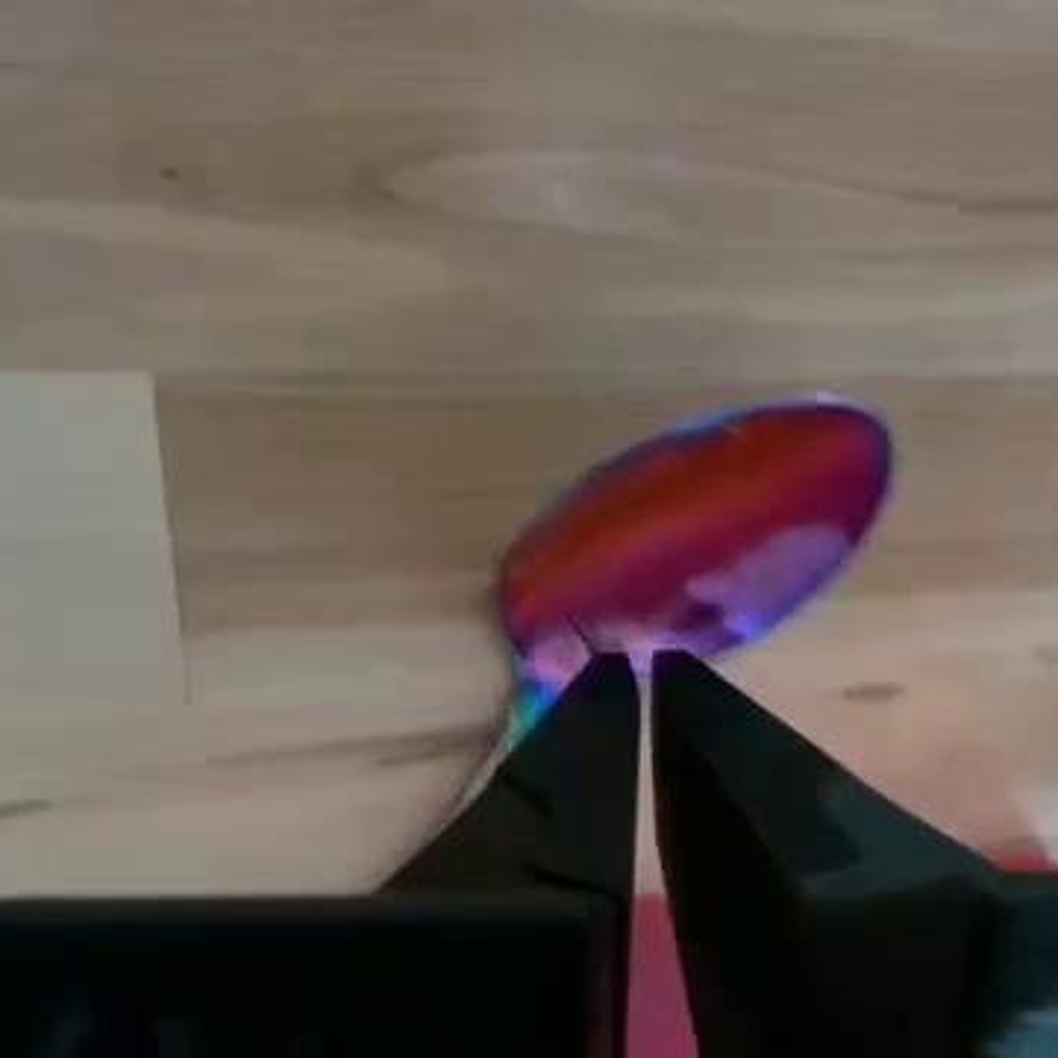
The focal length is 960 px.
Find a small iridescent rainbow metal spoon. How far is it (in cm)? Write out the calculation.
Position in the image: (706, 536)
Edges: (501, 628), (891, 456)
Size in the image = √((891 − 501)² + (628 − 456)²) = 426 px
Physical size ≈ 5.5 cm
Distance = focal length × physical size / size in the image = 960 × 5.5 / 426 = 12.4 cm
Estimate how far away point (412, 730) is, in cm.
12.9
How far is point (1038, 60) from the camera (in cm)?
10.4
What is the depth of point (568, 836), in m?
0.064
